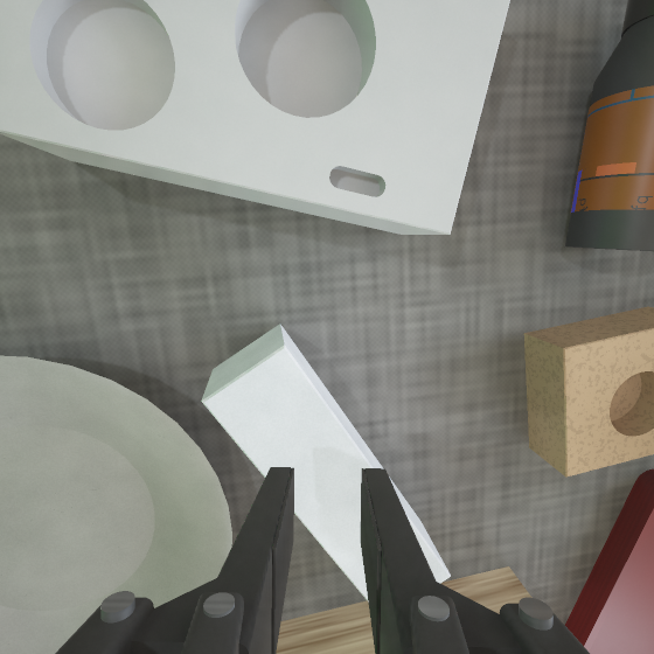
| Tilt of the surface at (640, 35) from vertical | 15 degrees |
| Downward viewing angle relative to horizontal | 74 degrees |
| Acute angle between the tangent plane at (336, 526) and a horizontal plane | 0 degrees |
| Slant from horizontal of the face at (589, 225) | 81 degrees |
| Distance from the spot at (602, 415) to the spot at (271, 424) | 15.2 cm |
